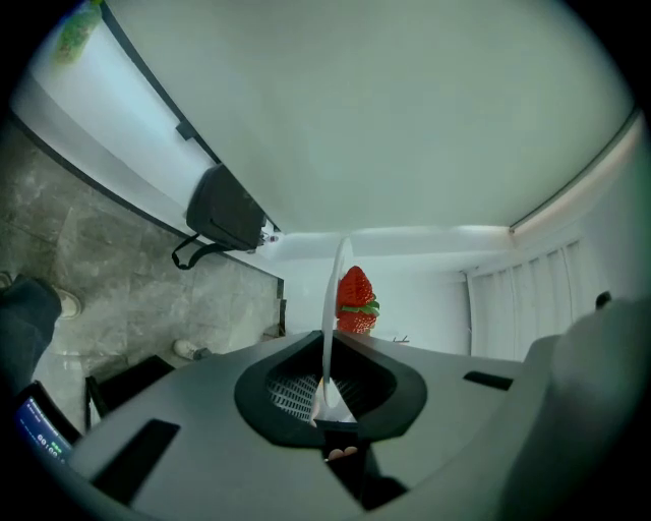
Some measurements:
Let me know the depth of the point at 455,339. I need it in cm.
Approximately 157.6 cm.
Which is further into the scene, the point at 273,243 or the point at 262,132?
The point at 273,243.
Give me the direct distance from the point at 273,243 to the point at 262,132. I need it in cm.
Approximately 80.6 cm.
Find the depth of the point at 444,245. I need it in cm.
Approximately 98.3 cm.
What's the depth of the point at 262,237 in this frame, in cm?
Approximately 98.6 cm.
Range to the point at 208,159, in cm?
Approximately 53.4 cm.
Say the depth of the point at 318,324. I need it in cm.
Approximately 192.6 cm.
